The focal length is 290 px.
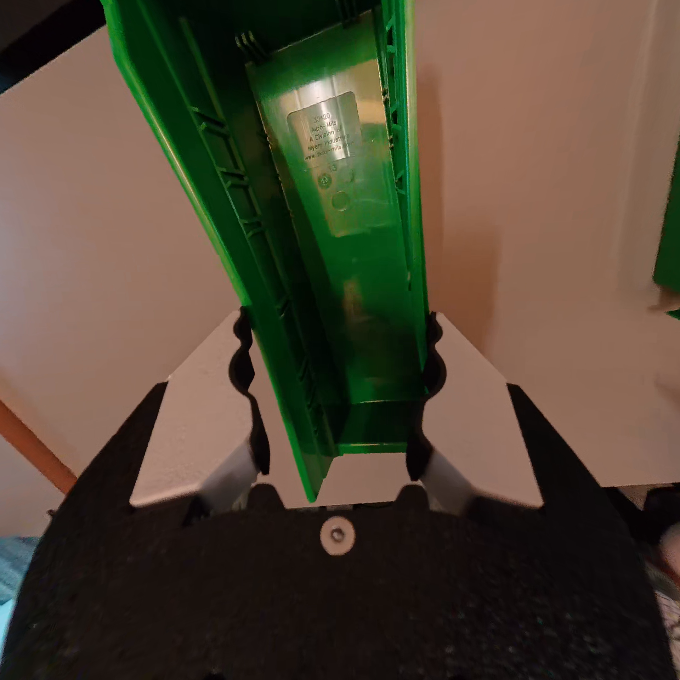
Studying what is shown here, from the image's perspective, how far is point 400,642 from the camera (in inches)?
1.54

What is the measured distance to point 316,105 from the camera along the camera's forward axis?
0.161 m

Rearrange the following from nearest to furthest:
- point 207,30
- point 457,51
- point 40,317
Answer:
point 207,30 < point 457,51 < point 40,317

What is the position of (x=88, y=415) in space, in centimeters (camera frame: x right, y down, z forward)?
(-38.3, 11.5, 43.3)

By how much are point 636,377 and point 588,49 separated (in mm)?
284

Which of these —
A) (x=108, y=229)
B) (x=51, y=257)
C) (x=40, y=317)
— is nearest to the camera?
(x=108, y=229)

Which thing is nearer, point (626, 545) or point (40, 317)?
point (626, 545)

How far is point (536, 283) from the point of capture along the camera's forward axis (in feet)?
0.858

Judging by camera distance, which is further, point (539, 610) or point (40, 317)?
point (40, 317)

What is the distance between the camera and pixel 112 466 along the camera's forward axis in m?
0.065

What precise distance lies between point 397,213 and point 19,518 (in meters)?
0.904

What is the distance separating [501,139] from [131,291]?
1.279ft

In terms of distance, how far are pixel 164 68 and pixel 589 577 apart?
19.5cm

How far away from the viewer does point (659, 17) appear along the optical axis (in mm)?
181

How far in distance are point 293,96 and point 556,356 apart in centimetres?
31.7

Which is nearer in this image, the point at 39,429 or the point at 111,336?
the point at 111,336

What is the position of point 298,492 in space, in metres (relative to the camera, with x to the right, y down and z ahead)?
(-0.064, 0.238, 0.445)

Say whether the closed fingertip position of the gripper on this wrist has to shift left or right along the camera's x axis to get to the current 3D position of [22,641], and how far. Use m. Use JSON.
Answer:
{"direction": "left", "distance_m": 0.046}

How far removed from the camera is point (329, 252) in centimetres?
19.6

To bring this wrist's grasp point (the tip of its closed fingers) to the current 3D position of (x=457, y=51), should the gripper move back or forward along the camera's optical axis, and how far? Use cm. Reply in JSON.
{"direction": "forward", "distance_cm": 4.8}

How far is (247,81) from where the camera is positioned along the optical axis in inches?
6.28

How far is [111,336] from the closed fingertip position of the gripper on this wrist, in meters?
0.354

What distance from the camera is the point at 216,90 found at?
136 millimetres

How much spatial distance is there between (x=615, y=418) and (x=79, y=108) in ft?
1.980

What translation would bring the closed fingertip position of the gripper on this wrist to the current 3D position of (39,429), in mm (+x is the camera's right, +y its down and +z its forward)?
(-491, 160, 313)

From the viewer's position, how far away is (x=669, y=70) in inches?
7.50

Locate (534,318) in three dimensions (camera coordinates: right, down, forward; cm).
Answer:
(18.8, -2.1, 27.6)
